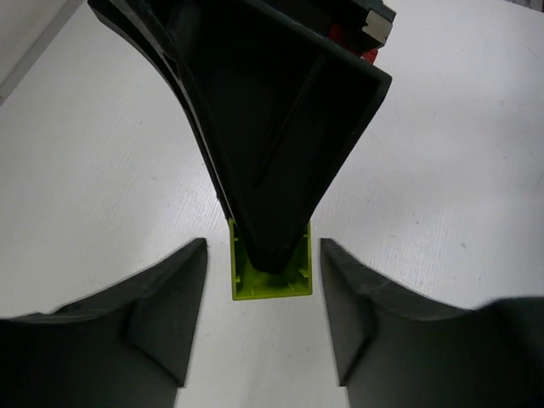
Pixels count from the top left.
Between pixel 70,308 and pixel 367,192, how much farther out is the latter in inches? 13.0 inches
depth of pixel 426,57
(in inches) 19.3 inches
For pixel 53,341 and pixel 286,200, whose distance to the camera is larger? Pixel 286,200
